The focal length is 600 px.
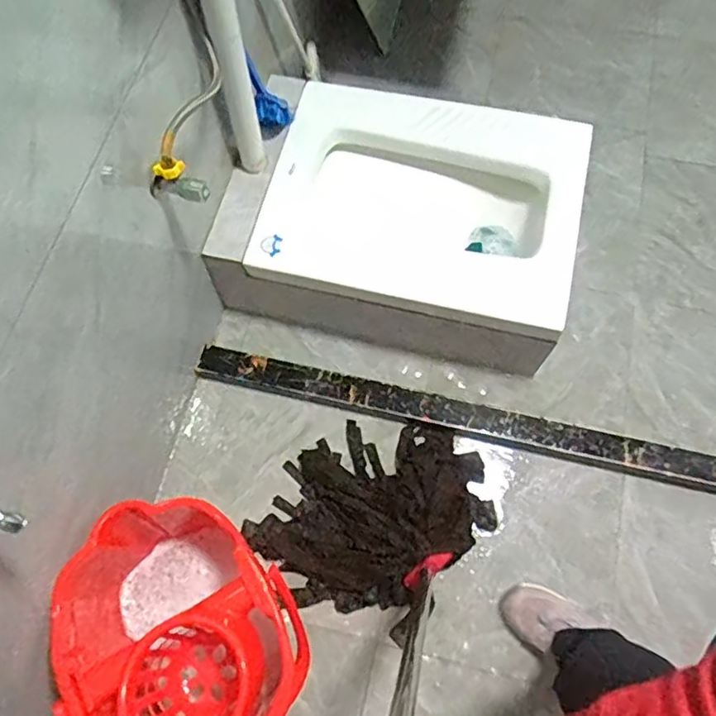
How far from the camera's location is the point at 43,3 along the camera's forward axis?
0.611 meters

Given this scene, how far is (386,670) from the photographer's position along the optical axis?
1040mm

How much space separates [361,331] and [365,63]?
871 millimetres

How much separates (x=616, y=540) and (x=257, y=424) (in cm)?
72.5

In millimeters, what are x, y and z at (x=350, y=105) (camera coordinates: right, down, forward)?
(-16, -522, 1229)

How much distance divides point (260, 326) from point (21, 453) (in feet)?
2.058

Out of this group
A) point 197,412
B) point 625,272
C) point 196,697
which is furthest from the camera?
point 625,272

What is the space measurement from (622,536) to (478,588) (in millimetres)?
296

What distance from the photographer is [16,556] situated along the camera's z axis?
0.755 metres

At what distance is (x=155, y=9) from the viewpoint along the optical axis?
32.82 inches

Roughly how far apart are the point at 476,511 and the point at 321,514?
0.958 ft

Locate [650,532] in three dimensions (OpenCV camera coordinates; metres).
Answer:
(0.547, 0.328, 1.115)

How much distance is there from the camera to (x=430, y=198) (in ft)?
4.279

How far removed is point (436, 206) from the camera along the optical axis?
1302 mm

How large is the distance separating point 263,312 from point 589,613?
863 mm

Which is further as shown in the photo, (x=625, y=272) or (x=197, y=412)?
(x=625, y=272)

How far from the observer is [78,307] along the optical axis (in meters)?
0.776

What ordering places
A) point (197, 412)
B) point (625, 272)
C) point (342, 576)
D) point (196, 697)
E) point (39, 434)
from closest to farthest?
point (39, 434), point (196, 697), point (342, 576), point (197, 412), point (625, 272)

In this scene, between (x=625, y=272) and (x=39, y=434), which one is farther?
(x=625, y=272)

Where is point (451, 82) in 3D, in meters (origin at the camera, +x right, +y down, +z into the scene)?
(0.254, -0.753, 1.626)

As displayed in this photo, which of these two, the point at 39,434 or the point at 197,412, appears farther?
the point at 197,412

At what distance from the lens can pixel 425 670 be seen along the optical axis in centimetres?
104.0

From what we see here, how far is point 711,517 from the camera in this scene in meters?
1.106
